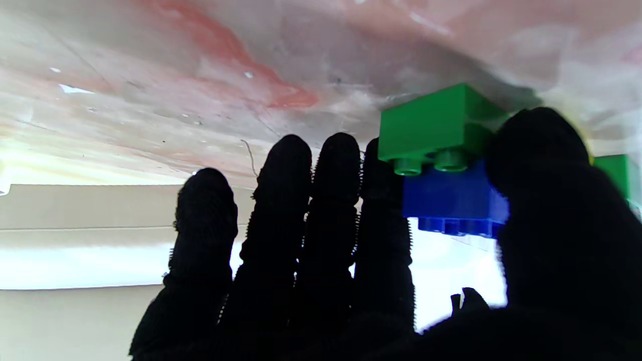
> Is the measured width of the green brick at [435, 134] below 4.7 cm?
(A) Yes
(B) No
A
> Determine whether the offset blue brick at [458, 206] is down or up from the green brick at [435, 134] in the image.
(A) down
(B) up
A
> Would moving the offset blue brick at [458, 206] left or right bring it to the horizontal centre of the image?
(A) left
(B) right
A
